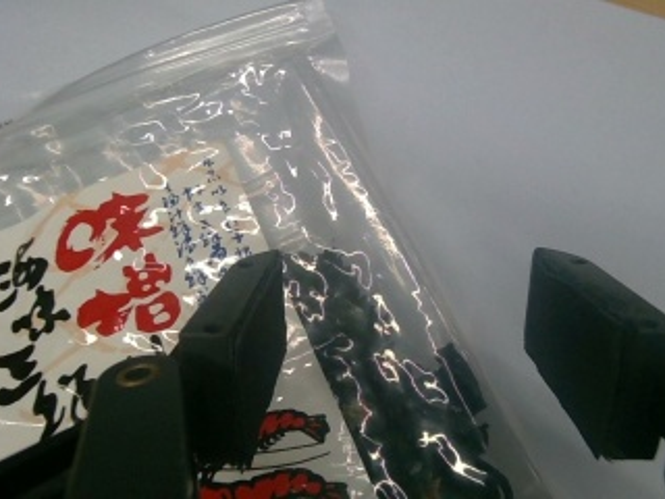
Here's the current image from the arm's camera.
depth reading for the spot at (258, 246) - 13.2 cm
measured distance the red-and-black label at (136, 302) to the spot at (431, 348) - 8.0 cm
